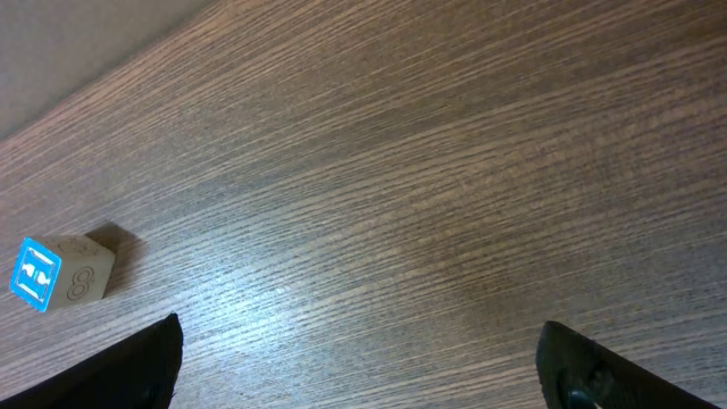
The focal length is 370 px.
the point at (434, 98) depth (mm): 162
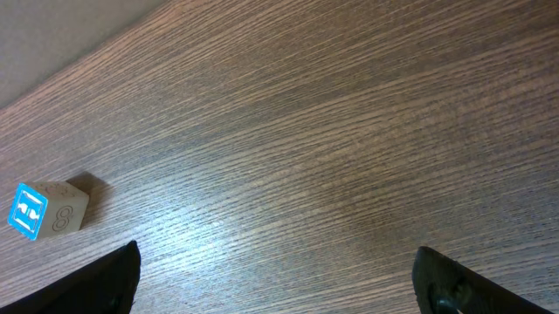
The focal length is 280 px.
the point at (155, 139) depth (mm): 191
